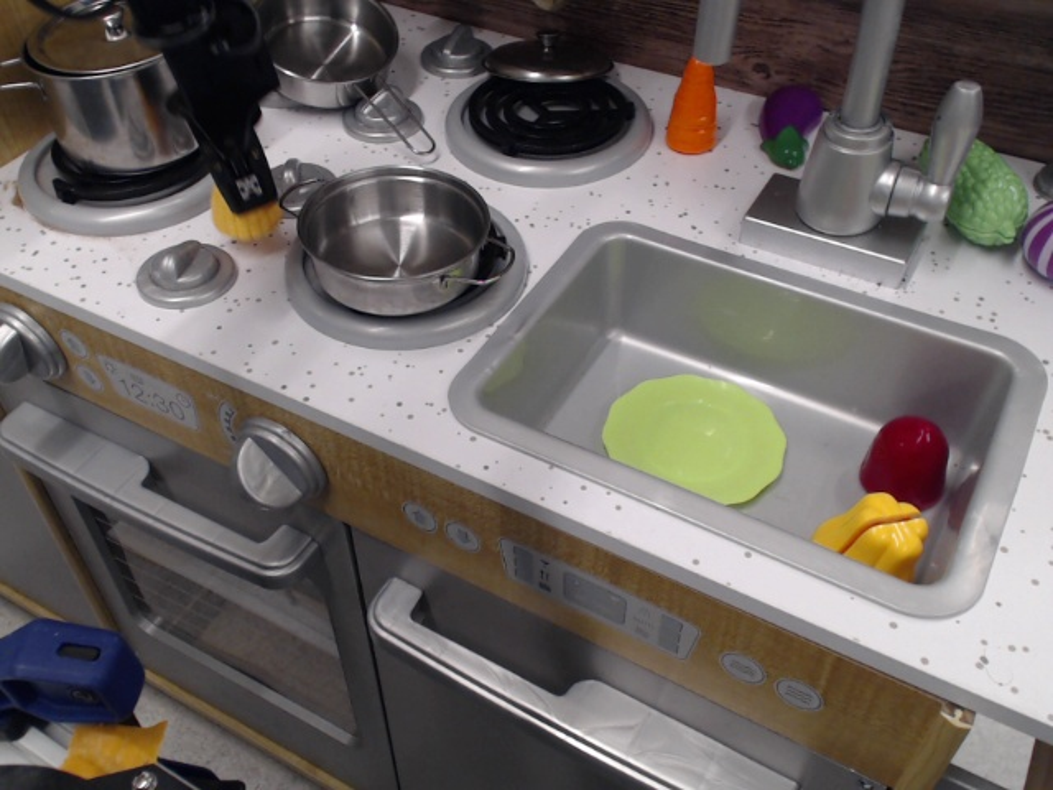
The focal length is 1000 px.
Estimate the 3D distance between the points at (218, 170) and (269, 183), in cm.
2.9
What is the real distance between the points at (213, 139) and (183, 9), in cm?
5.9
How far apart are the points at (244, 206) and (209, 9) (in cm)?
10.5
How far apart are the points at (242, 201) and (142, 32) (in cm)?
10.0
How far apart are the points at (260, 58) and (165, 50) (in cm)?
4.6
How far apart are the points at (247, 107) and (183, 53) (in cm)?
3.9
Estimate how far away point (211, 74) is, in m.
0.479
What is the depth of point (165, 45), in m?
0.454
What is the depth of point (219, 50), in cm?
47.1
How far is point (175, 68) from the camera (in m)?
0.468
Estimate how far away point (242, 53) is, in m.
0.478
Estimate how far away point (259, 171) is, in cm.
51.1
